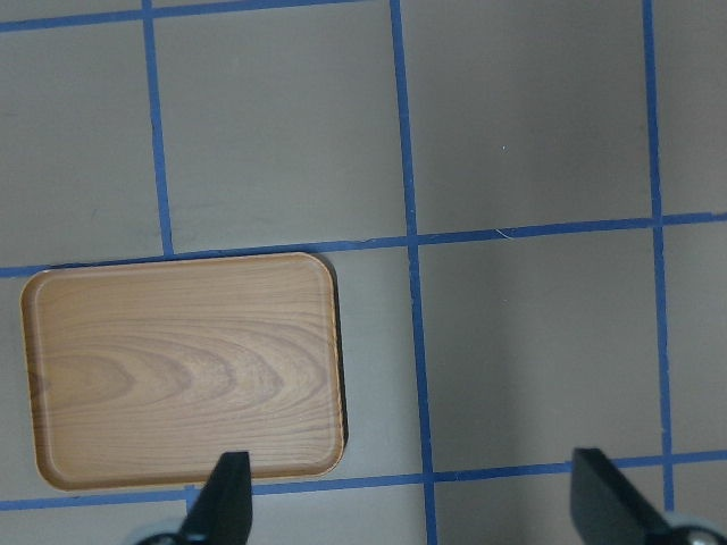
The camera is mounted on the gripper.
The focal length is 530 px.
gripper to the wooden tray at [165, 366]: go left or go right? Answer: left
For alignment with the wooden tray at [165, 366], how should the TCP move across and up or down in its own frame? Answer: left by 21.8 cm, then down by 7.6 cm
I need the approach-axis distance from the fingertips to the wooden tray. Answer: roughly 36.2 cm
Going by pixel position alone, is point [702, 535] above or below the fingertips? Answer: below
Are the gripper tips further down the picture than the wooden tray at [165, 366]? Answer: yes
